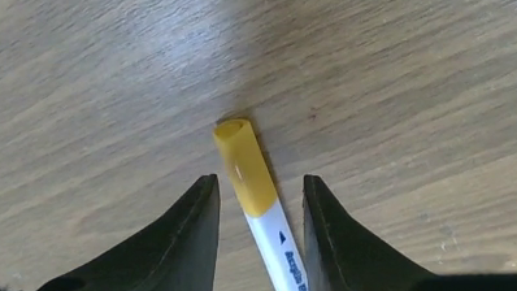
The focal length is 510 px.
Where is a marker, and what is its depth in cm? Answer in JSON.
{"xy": [234, 135], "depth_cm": 15.7}
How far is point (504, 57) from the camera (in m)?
0.145
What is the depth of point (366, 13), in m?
0.142
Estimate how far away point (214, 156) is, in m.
0.168
